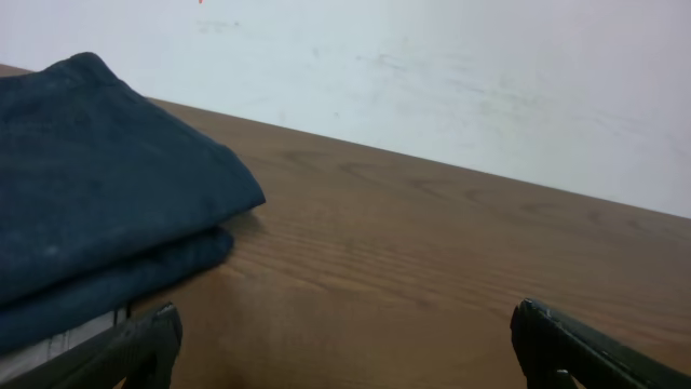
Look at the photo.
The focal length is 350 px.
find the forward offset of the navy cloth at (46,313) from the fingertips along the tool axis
3.1 inches
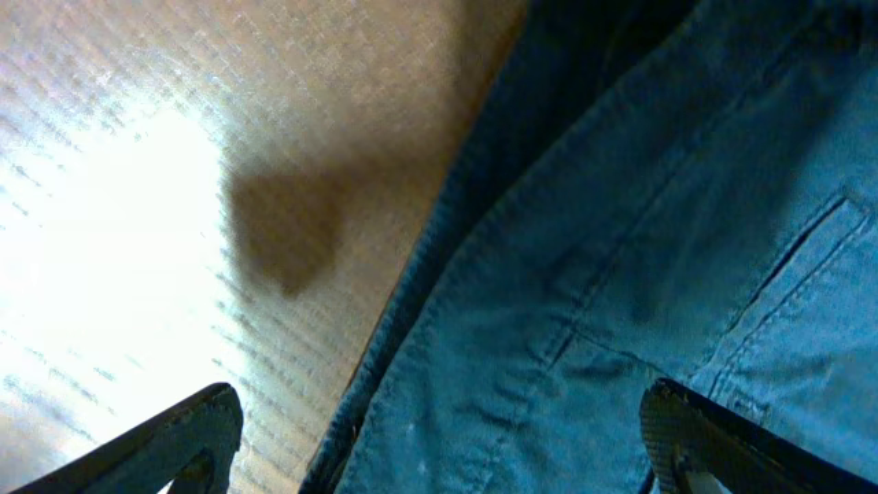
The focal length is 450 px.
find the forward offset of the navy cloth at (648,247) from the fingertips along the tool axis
2.2 inches
